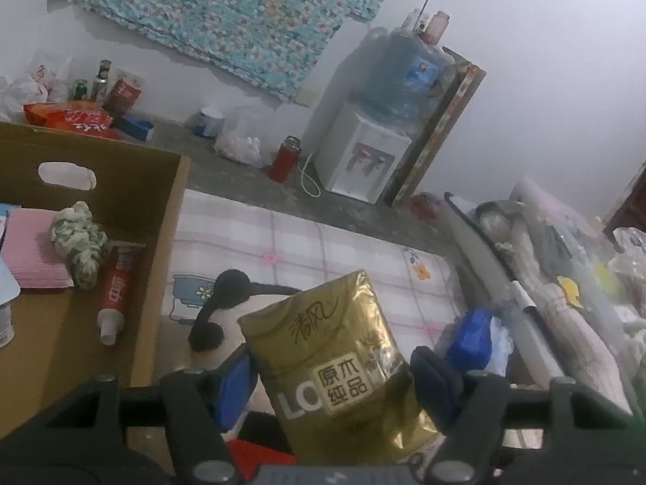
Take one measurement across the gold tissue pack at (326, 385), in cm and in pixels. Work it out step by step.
True size: about 4.5 cm
Opposite edges: (275, 408), (400, 353)
Size in pixels = sqrt((400 - 275)^2 + (408 - 353)^2) = 137 px
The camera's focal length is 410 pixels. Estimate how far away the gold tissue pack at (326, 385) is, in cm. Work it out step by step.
Distance = focal length * true size / size in pixels = 410 * 4.5 / 137 = 13.5 cm
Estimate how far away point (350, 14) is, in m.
1.463
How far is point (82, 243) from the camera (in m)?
0.333
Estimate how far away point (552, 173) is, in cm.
212.0
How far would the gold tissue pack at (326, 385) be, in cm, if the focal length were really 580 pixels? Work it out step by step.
Distance = focal length * true size / size in pixels = 580 * 4.5 / 137 = 19.1 cm
